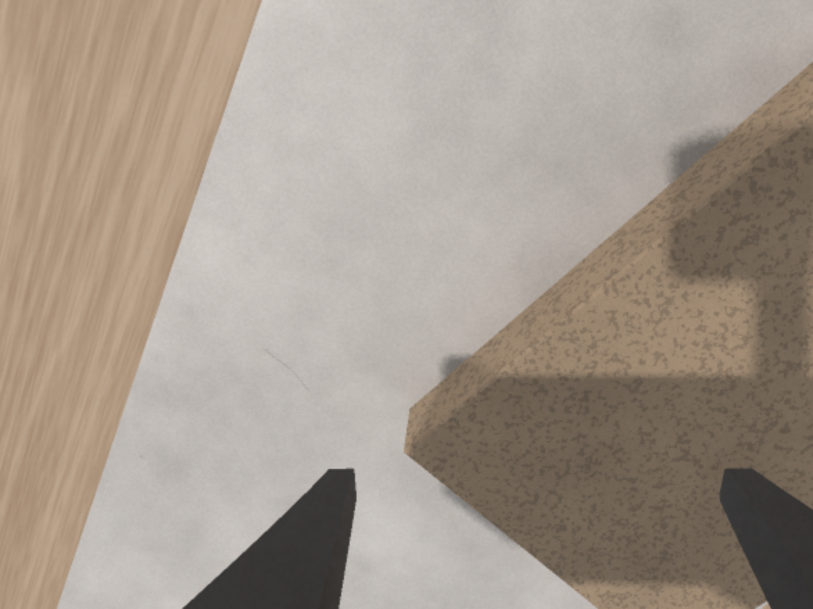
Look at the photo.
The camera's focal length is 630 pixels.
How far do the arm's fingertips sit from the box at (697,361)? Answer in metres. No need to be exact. 0.08 m
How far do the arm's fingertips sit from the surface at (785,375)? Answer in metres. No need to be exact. 0.10 m
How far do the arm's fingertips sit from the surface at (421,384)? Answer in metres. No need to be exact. 0.09 m
